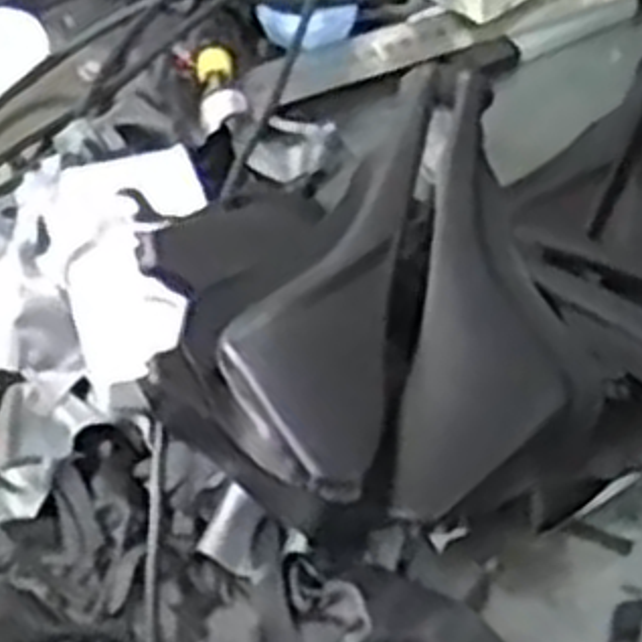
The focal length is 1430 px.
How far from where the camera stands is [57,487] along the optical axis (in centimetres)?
53.4

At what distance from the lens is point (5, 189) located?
61.9 cm

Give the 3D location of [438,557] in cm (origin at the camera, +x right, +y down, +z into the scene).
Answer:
(4.4, 8.9, 53.0)

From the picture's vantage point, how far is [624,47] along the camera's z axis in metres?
0.741

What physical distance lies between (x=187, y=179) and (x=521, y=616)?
9.22 inches

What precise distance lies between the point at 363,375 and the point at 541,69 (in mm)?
271

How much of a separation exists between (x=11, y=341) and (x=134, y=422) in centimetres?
6.5

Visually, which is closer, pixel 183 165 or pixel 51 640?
pixel 51 640

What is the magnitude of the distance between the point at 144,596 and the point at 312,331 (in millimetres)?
116

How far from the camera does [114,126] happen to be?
64.4cm

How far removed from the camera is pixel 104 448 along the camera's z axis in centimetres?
54.5

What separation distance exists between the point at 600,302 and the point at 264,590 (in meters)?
0.176

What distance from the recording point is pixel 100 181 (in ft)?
1.998

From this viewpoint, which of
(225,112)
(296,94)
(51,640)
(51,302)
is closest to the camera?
(51,640)

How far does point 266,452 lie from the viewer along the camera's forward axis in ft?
1.643

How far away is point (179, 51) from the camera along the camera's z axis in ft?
2.298

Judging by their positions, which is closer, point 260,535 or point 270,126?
point 260,535

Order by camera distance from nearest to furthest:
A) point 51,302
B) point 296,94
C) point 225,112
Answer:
point 51,302 < point 225,112 < point 296,94

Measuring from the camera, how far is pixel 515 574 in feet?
1.746

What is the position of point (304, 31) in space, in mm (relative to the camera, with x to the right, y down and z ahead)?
(-7, -138, 681)

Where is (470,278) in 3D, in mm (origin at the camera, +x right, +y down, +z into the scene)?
(60, -17, 565)

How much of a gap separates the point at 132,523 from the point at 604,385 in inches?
7.36

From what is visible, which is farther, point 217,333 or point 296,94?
point 296,94
